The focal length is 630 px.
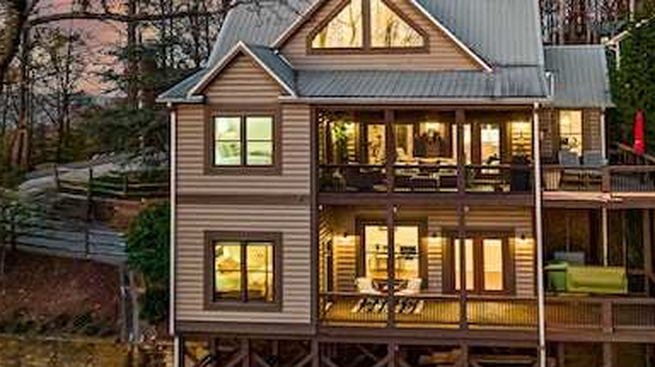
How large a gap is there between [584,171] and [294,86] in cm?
693

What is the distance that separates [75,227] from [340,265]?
11154 millimetres

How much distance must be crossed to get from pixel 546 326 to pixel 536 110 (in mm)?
4633

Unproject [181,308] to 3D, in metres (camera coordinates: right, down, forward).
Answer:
(-3.26, 2.81, 14.35)

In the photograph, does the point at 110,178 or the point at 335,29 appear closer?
the point at 335,29

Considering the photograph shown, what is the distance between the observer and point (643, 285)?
15468mm

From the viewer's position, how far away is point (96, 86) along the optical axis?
23.8 meters

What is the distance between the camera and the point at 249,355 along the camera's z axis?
14.3 m

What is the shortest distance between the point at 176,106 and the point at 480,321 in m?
8.26

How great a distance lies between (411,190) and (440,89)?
2343 mm

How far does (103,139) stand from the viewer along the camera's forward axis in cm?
2152

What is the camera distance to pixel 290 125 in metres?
14.1

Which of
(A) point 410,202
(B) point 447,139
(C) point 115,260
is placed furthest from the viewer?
(C) point 115,260

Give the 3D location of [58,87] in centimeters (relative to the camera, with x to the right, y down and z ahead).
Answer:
(-1200, -423, 2971)

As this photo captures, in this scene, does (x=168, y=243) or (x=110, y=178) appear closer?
(x=168, y=243)

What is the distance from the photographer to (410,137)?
16.9 meters

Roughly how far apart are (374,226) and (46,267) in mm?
10740

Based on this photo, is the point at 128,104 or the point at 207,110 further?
the point at 128,104

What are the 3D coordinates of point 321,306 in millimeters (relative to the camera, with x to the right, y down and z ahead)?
(-126, 2776, 14170)

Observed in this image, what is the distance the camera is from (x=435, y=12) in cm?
1764

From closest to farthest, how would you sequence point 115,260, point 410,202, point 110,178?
point 410,202
point 115,260
point 110,178

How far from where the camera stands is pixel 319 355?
45.5 ft

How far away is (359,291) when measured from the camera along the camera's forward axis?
50.5 feet
